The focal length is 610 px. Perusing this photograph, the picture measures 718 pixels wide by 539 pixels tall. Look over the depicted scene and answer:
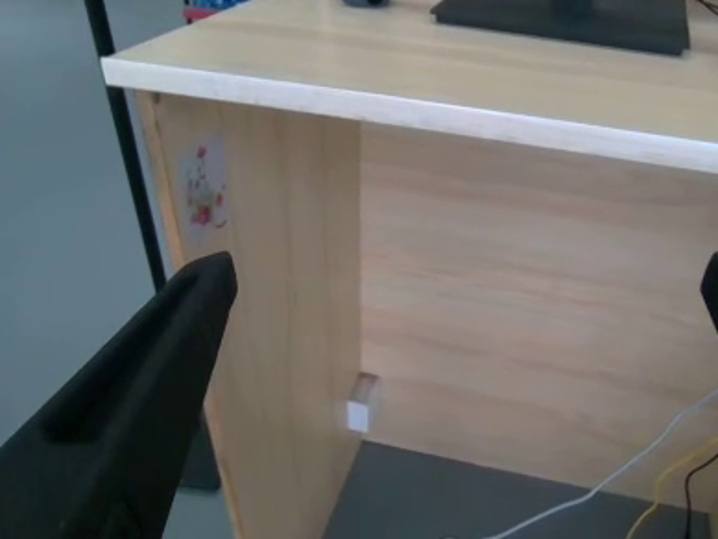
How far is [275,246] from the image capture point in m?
0.70

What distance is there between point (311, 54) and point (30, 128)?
2.40 m

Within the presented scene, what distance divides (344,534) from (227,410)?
562mm

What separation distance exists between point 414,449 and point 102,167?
5.139 ft

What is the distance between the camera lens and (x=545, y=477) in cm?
117.8

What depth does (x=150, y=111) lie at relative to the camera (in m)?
0.46

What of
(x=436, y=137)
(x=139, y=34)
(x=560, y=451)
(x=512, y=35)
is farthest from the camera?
(x=139, y=34)

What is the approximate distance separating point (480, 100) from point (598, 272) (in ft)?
1.92

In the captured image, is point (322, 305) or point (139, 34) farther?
point (139, 34)

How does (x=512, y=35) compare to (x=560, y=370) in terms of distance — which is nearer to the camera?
(x=512, y=35)

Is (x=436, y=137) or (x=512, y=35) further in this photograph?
(x=436, y=137)

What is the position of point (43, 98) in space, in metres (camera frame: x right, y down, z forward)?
(-1.298, -0.706, 2.688)

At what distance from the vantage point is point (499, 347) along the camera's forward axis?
1026 millimetres

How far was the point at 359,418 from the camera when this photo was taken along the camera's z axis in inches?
44.18

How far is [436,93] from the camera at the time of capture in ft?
1.30

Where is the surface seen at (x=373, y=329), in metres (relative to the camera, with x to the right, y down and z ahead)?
(0.029, 0.110, 1.092)

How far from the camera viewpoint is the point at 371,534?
1111 mm

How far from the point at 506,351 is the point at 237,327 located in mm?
540

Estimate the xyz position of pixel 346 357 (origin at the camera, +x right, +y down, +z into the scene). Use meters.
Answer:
(-0.020, 0.153, 1.047)

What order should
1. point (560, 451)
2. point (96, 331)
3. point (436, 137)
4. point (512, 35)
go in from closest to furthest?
point (512, 35)
point (436, 137)
point (560, 451)
point (96, 331)

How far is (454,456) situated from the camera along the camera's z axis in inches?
48.43

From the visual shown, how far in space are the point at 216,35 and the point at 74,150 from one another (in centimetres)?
204.6

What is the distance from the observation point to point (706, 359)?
0.91 m
